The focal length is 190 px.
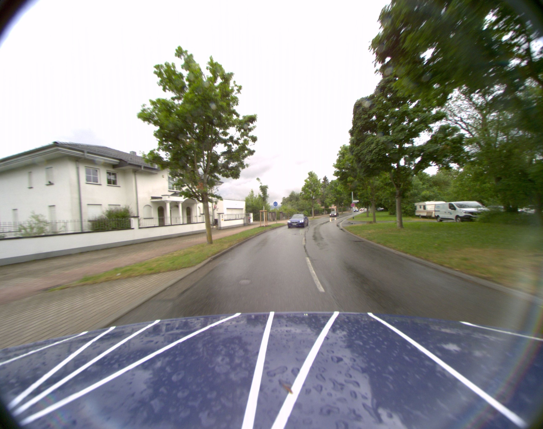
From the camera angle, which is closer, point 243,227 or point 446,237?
point 446,237

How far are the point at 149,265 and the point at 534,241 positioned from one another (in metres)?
14.3

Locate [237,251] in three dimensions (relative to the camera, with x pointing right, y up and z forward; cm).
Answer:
(-162, -161, 877)

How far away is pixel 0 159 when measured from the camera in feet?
52.2

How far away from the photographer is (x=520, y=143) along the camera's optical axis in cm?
1053

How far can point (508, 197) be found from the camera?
1151 cm

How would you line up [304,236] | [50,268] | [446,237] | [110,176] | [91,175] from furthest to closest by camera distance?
[91,175]
[110,176]
[304,236]
[446,237]
[50,268]

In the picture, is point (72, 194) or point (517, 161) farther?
point (72, 194)

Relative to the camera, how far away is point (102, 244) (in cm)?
1072

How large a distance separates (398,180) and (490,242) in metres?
6.35

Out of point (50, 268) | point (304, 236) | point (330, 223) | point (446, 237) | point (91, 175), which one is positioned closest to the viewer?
point (50, 268)

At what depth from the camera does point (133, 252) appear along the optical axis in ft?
33.2

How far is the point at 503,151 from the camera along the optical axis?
9.75 metres

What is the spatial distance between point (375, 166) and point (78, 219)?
2073cm

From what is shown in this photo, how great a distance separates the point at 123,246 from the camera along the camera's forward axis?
11611 millimetres

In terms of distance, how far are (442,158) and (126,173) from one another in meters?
23.4

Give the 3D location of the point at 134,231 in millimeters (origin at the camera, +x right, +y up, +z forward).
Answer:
(-8859, -989, 12248)

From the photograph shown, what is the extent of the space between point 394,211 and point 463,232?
112 ft

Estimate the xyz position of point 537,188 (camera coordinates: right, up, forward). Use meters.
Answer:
(13.35, 1.42, 9.62)

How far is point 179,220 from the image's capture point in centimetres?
2156

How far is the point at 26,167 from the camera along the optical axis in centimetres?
1542

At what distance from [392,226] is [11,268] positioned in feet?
69.3

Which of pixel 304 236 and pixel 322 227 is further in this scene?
pixel 322 227
